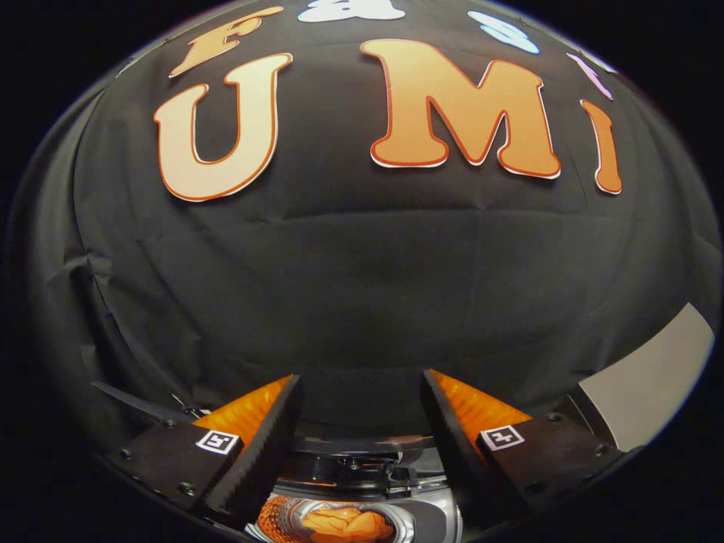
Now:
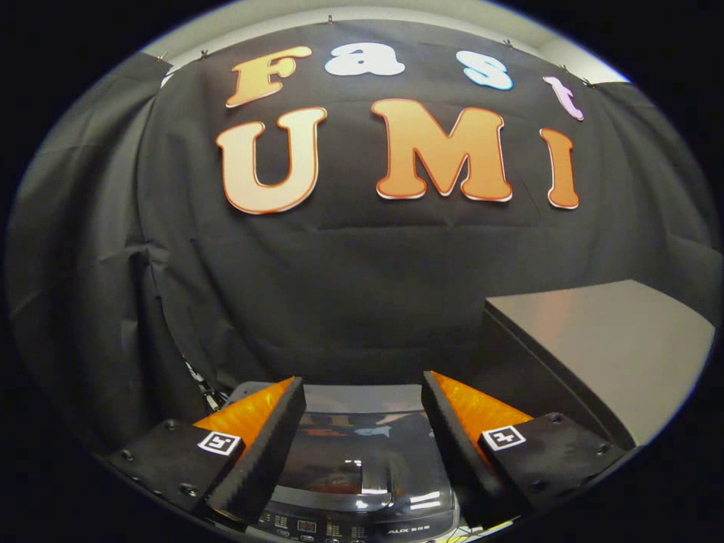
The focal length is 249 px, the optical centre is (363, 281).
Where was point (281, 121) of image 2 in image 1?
[228, 76]
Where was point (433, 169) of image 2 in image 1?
[457, 128]
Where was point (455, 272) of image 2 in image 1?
[482, 275]
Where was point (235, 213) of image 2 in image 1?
[176, 203]
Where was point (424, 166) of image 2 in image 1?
[444, 123]
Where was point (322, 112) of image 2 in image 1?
[285, 57]
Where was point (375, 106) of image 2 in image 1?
[365, 45]
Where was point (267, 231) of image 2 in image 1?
[216, 224]
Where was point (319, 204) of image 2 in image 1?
[282, 182]
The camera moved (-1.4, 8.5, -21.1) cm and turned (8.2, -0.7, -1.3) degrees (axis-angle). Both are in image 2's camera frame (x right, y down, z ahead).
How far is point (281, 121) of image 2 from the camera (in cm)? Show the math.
In image 1: (228, 76)
Lens distortion: too large to triangulate
Estimated depth ~ 53.3 cm
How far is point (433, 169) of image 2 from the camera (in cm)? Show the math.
In image 1: (457, 128)
Lens distortion: too large to triangulate
Estimated depth ~ 57.2 cm
